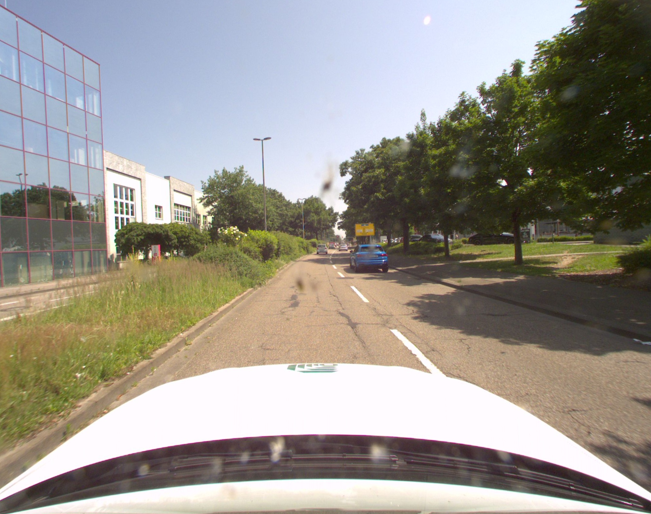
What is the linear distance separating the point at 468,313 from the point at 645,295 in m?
4.14

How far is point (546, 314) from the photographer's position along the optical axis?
6758 millimetres

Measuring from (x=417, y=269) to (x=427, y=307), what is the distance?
382 inches

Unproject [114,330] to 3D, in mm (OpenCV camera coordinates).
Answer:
(-2628, 906, 3746)

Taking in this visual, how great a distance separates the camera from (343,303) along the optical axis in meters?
8.12

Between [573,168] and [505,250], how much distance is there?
42.3ft

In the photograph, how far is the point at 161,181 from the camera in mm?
46403

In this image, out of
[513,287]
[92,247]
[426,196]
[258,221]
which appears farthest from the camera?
[258,221]

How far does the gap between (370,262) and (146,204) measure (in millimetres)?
39143

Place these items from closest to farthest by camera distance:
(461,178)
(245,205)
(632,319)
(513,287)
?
(632,319) → (513,287) → (461,178) → (245,205)

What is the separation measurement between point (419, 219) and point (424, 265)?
813 cm

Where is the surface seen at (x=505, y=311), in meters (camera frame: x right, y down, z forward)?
(3.89, 1.17, 7.09)

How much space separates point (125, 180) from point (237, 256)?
36.5 metres

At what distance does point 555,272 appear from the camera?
38.6ft

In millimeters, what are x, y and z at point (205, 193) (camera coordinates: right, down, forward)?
(-20563, -10623, 51391)

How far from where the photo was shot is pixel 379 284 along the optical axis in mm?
12019

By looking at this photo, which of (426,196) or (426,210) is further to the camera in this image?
(426,210)

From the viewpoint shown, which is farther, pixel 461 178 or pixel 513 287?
pixel 461 178

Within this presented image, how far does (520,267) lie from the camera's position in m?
13.9

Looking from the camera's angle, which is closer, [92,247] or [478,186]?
[478,186]

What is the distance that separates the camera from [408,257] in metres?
26.6

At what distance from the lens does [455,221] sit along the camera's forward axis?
17.0 metres

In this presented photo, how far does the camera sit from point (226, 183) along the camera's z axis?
5219cm
